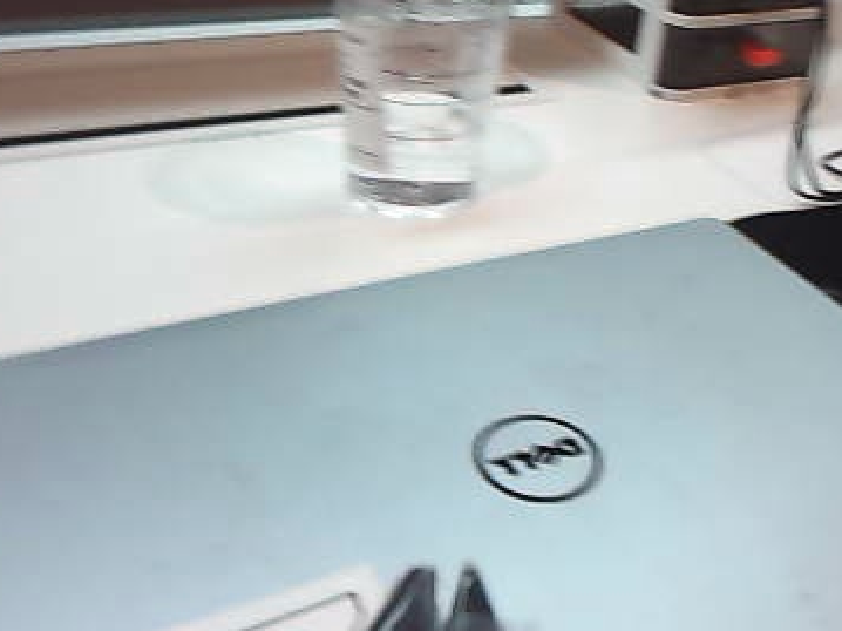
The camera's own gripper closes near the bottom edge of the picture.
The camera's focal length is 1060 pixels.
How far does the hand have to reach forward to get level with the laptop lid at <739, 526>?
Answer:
6.4 in
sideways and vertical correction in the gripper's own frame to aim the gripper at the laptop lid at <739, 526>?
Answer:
right: 2.5 in, then down: 6.4 in
